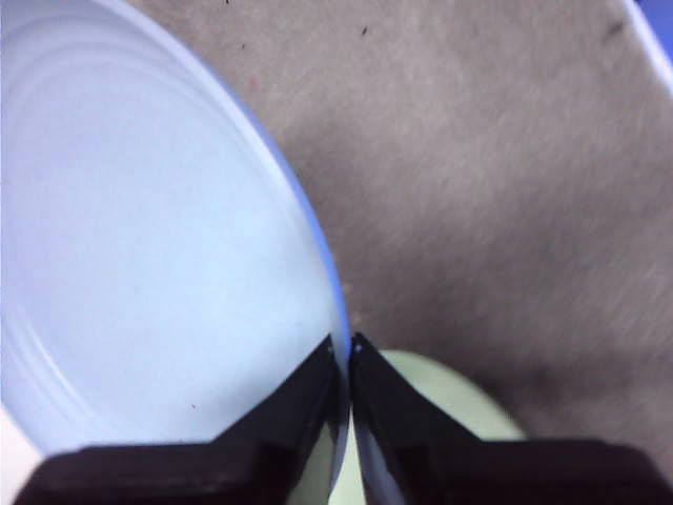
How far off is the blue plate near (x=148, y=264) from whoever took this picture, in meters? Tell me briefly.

From where the picture was taken, the blue plate near (x=148, y=264) is about 0.16 meters away.

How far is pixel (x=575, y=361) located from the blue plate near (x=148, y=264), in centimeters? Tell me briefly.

The real-world distance between pixel (x=575, y=361) and the blue plate near (x=148, y=264) is approximately 20 centimeters.

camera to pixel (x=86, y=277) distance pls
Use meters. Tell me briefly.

From where the picture was taken, pixel (x=86, y=277) is about 0.18 meters away.

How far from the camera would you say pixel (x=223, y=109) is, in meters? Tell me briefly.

The camera sees pixel (x=223, y=109) at a depth of 0.12 meters.

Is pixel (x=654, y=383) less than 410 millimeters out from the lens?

Yes

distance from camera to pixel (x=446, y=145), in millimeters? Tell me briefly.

Pixel (x=446, y=145) lies at roughly 283 millimeters from the camera.

